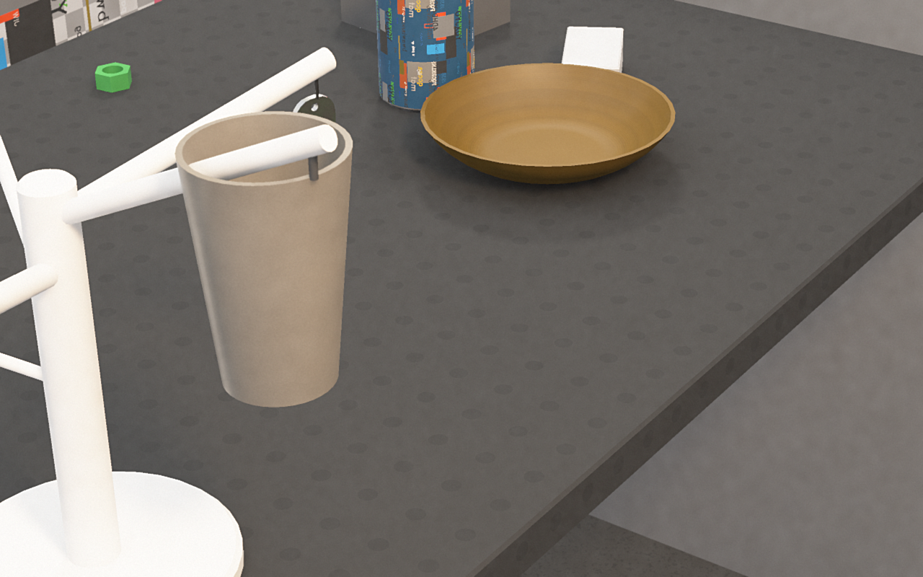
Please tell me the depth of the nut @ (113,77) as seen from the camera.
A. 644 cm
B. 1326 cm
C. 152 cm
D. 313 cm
C
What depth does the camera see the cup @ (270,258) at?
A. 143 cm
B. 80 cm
B
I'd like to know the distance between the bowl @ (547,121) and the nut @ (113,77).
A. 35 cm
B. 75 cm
A
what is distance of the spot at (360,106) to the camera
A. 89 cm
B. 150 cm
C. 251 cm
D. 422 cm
B
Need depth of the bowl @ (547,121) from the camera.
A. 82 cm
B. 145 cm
B
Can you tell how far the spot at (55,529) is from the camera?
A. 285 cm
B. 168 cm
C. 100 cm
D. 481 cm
C
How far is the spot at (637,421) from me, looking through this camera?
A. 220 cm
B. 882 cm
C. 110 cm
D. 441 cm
C
